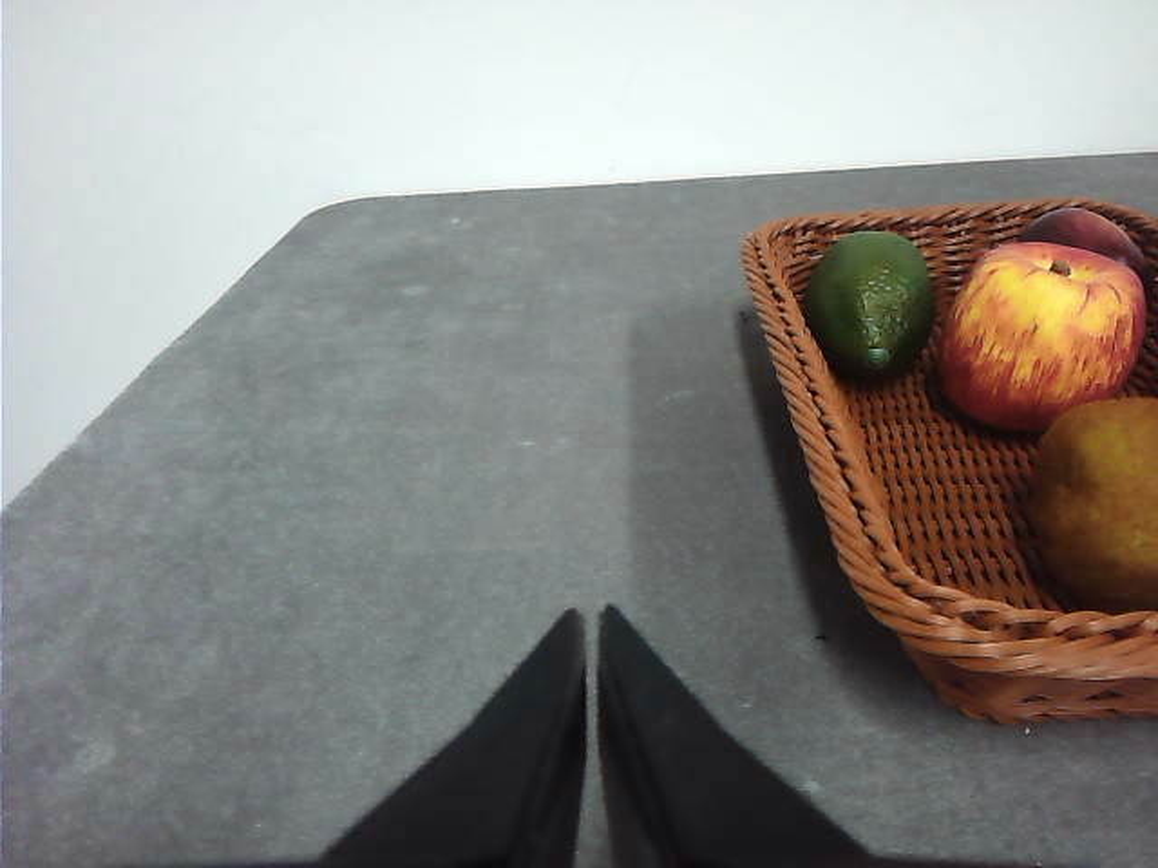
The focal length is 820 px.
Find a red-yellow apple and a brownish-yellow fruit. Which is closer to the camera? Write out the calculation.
Red-yellow apple: pixel (1043, 333), depth ~ 29.9 cm
Brownish-yellow fruit: pixel (1095, 478), depth ~ 24.0 cm
Comparison: 24.0 < 29.9
Answer: brownish-yellow fruit
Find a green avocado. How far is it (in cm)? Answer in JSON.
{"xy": [871, 306], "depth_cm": 35.0}
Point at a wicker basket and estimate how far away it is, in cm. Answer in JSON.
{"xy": [918, 487], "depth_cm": 31.3}
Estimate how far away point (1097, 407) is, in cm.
25.8
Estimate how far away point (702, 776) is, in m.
0.08
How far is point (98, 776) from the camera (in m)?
0.24
